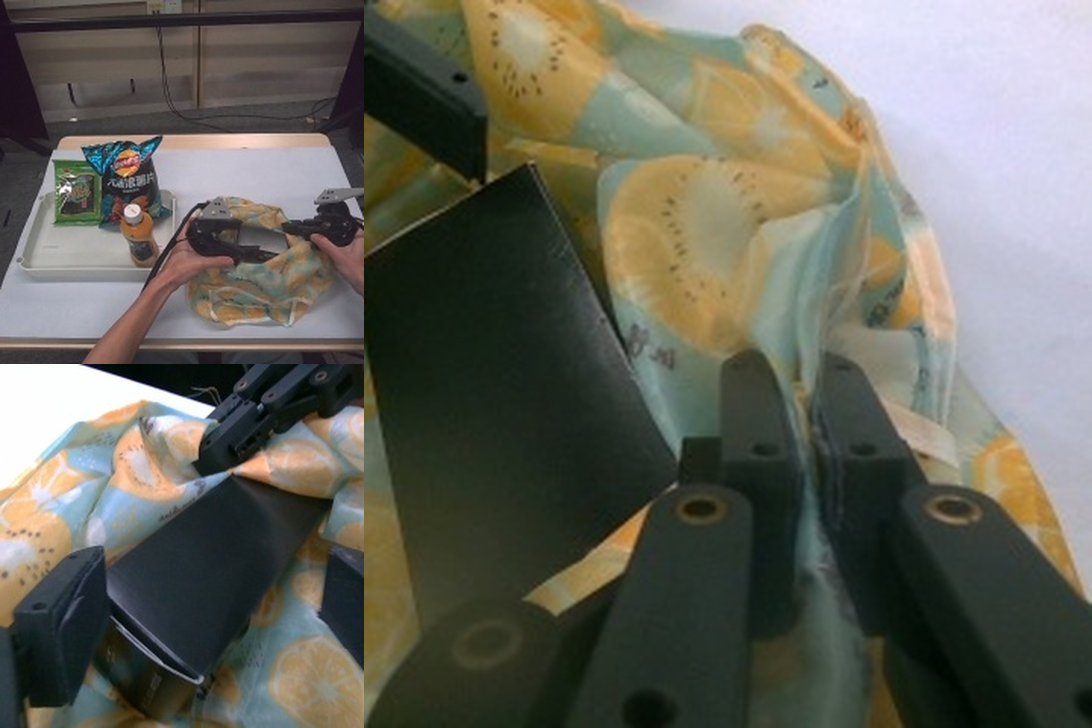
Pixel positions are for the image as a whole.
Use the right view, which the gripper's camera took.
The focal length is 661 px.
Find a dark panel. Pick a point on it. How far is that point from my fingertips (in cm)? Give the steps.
Where the fingertips would meet: at (778, 413), depth: about 11.2 cm
Dark panel: at (496, 395), depth: about 11.1 cm
Ahead = object depth - fingertip depth = 11.1 - 11.2 = -0.1 cm
Right of the fingertips: about -4.8 cm
Down from the fingertips: about -0.3 cm
Distance = sqrt(ahead^2 + right^2 + down^2) = sqrt((-0.1)^2 + (-4.8)^2 + (-0.3)^2) = 4.8 cm
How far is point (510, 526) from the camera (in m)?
0.097
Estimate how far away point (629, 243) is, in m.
0.108
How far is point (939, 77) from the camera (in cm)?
23.9
